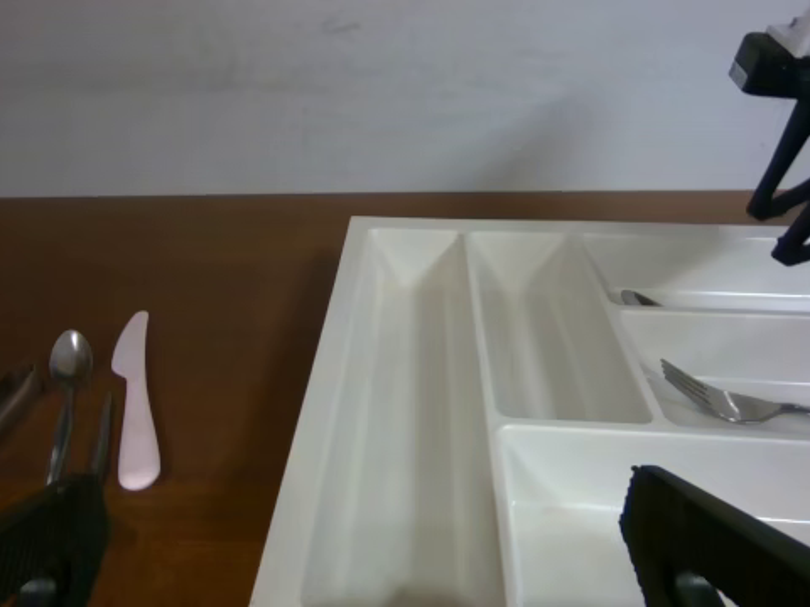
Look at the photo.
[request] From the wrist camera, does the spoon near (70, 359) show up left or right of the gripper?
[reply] left
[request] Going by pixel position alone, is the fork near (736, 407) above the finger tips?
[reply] yes
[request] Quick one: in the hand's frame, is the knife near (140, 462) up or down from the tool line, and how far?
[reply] down: 13.9 cm
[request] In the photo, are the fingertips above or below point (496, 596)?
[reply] above
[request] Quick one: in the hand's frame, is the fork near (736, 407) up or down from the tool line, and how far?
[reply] down: 13.1 cm
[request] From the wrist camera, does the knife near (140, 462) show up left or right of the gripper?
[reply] left
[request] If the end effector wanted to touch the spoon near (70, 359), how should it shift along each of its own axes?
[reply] left: 20.4 cm, then down: 12.4 cm, then forward: 24.5 cm
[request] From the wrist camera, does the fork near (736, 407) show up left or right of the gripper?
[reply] right
